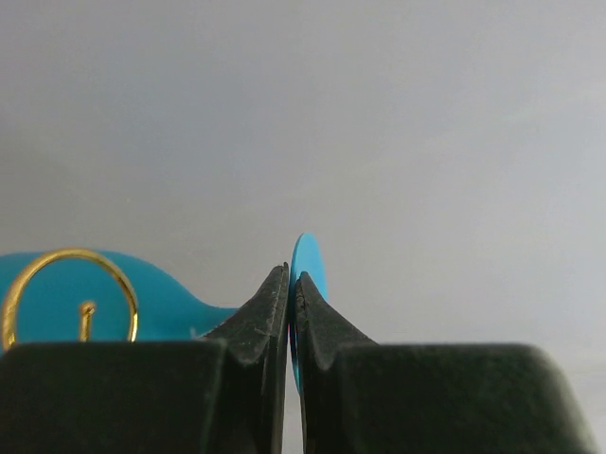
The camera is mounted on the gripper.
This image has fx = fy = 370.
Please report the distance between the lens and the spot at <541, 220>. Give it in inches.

15.7 inches

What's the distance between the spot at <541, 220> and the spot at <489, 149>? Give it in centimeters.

15.4 centimeters

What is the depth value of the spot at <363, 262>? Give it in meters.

0.426 meters

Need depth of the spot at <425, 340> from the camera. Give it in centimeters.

65.4 centimeters

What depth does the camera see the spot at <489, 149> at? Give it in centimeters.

30.3 centimeters

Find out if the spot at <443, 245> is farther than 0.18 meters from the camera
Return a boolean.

True

